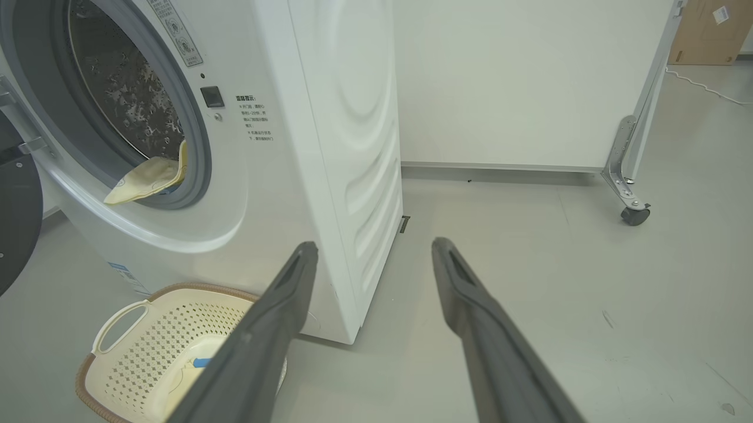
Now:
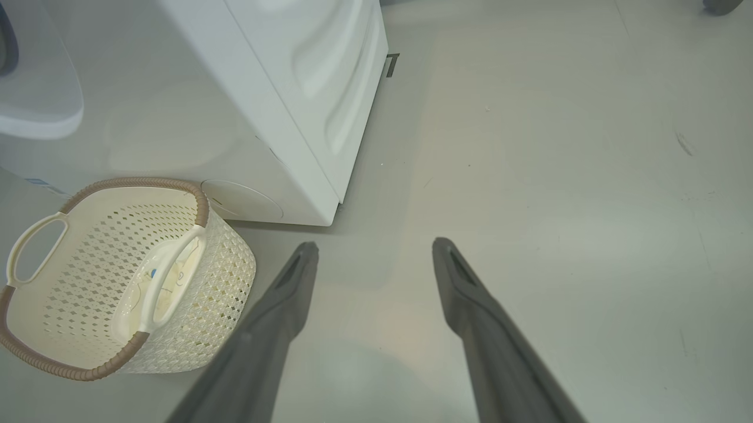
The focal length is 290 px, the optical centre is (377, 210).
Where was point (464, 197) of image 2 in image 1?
[452, 337]
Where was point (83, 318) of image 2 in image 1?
[129, 393]
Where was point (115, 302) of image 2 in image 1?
[154, 382]
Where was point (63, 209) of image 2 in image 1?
[150, 298]
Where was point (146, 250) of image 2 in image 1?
[190, 340]
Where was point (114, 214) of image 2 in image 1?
[182, 307]
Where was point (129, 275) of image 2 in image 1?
[171, 359]
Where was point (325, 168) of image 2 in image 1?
[357, 301]
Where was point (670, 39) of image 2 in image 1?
[600, 237]
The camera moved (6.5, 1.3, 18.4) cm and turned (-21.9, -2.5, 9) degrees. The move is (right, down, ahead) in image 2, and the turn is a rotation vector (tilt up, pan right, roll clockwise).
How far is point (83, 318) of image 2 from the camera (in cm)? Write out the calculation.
Match in image 1: (129, 393)
Lens distortion: too large to triangulate
Depth by eye ≈ 40.3 cm
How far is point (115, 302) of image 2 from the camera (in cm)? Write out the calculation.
Match in image 1: (154, 382)
Lens distortion: too large to triangulate
Depth by eye ≈ 44.5 cm
